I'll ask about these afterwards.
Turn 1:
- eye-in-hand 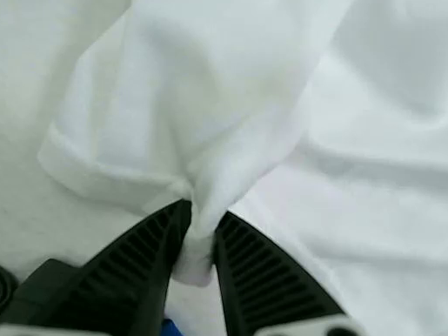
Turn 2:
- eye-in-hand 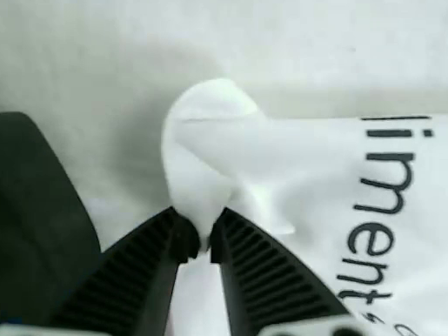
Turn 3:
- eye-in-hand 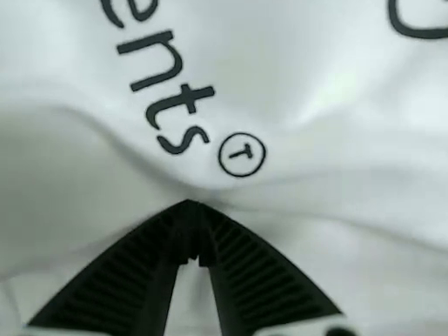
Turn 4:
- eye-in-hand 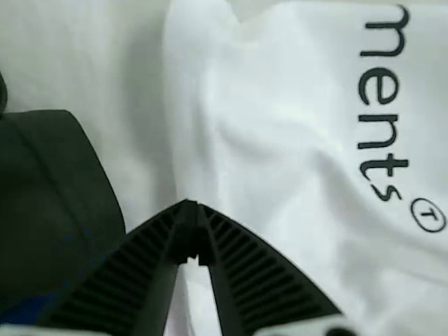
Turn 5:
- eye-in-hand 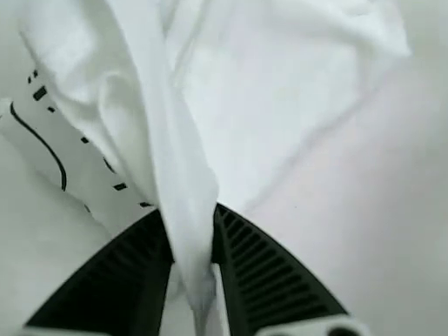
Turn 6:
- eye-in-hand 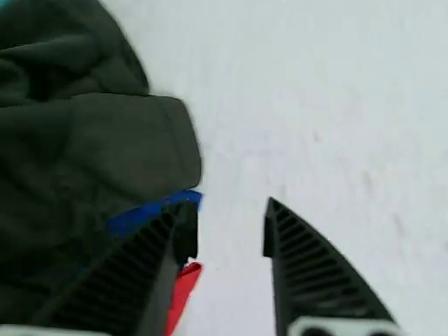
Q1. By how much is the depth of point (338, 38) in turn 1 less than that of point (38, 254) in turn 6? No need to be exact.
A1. 8 centimeters

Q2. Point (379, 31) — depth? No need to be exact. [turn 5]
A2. About 20 centimeters

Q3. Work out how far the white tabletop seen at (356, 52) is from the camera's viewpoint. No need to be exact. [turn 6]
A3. About 24 centimeters

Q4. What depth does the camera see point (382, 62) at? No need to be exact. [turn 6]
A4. About 24 centimeters

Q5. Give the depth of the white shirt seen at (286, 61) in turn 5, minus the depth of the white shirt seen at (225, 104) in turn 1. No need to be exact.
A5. 6 centimeters

